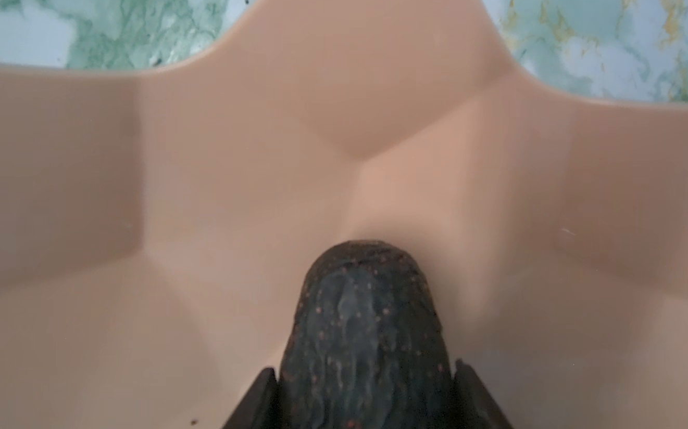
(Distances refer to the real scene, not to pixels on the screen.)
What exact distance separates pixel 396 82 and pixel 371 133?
0.016m

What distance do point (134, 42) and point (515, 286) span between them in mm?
157

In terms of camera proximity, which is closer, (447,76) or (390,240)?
(447,76)

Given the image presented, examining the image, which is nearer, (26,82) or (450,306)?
(26,82)

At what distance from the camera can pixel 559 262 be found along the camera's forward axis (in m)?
0.106

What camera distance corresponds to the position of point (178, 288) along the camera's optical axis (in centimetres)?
11.0

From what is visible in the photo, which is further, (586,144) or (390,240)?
(390,240)

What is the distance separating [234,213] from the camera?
10.5cm

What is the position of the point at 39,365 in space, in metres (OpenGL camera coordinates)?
(-0.079, -0.036, -0.098)

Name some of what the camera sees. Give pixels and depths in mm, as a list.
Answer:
- pink dish (49,186): 82 mm

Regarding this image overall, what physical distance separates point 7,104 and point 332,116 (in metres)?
0.068

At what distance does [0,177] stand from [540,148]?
4.94 inches

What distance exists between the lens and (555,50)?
0.136 m

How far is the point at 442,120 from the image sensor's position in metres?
0.093

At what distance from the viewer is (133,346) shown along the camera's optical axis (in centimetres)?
10.9

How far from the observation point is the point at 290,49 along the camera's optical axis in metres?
0.077

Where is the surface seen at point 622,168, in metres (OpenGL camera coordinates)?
(0.070, 0.011, -0.084)

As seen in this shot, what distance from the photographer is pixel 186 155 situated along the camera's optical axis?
9.1cm
